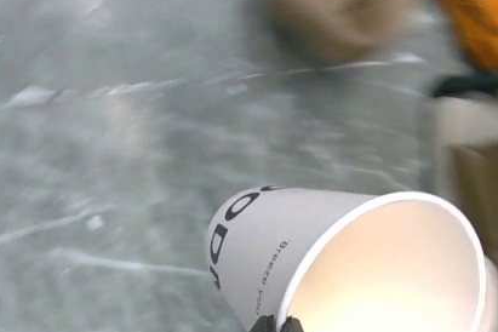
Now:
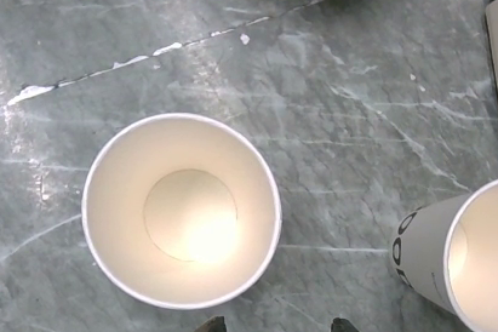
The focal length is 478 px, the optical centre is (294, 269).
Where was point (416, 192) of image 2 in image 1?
hidden
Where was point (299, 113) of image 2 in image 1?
[279, 160]
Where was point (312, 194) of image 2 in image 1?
hidden
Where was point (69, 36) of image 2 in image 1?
[83, 49]
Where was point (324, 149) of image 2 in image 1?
hidden
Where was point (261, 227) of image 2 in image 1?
hidden
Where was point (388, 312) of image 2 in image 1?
out of view
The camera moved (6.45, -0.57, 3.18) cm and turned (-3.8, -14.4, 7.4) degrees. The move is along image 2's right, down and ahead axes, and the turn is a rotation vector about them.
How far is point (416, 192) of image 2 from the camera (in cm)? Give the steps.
In image 1: hidden, so can't triangulate
Depth ≈ 35.0 cm
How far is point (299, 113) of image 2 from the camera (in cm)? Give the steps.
In image 1: (279, 160)
Lens distortion: small
With the camera's turn undone = (279, 160) rotated by (3.8, 14.4, -7.4) degrees = (385, 118)
Shift in x = 385 - 299 = 86 px
Pixels from centre = 385 - 294 = 91 px
Depth = (focal length * move right - pixels from centre * move ahead) / shift = (478 * 6.45 - 91 * 3.18) / 86 = (3083.1 - 289.38) / 86 = 2793.72 / 86 = 32.5 cm
